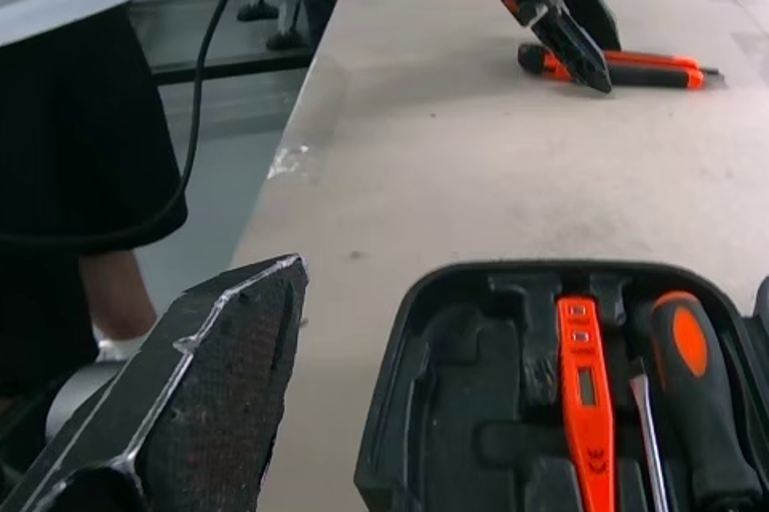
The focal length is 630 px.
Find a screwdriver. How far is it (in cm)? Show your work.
Position in the image: (589, 420)
Opposite edges: (568, 441), (613, 438)
Span in pixels = sqrt((613 - 568)**2 + (441 - 438)**2) = 45 px
True span ~ 1.5 cm
Distance = focal length * true span / span in pixels = 630 * 1.5 / 45 = 21.0 cm
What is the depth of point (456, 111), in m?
0.43
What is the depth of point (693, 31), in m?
0.52
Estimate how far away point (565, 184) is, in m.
0.36
